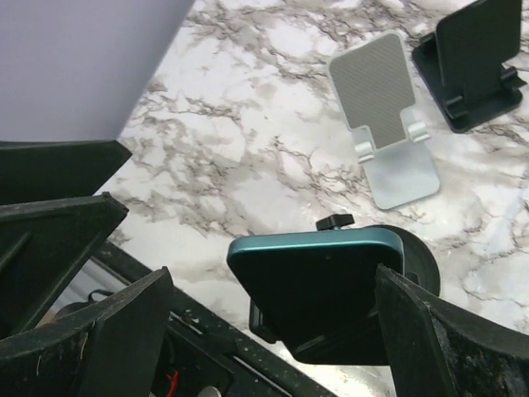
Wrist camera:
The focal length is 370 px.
**How far do the fingertips need to slide left or right to match up with the phone stand located at (459, 59)?**
The left/right displacement of the phone stand located at (459, 59) relative to the tool tip is 158 millimetres right.

**How far ahead along the tool axis is the phone stand located at (459, 59) from the TCP?**
In the gripper's forward direction, the gap from the tips to the phone stand located at (459, 59) measures 239 millimetres.

